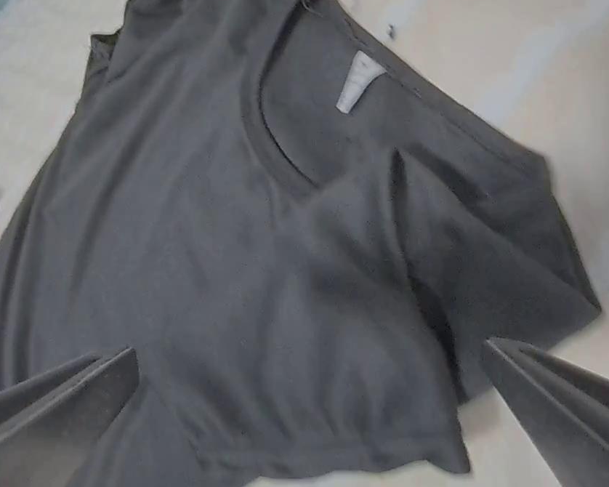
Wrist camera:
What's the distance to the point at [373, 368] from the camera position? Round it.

Maybe 14 cm.

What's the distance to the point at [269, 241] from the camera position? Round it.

Maybe 18 cm.

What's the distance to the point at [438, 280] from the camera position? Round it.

Maybe 14 cm.

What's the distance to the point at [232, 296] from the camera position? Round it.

Maybe 18 cm.

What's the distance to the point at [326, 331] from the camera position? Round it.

Maybe 15 cm.

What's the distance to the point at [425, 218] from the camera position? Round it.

Maybe 14 cm.

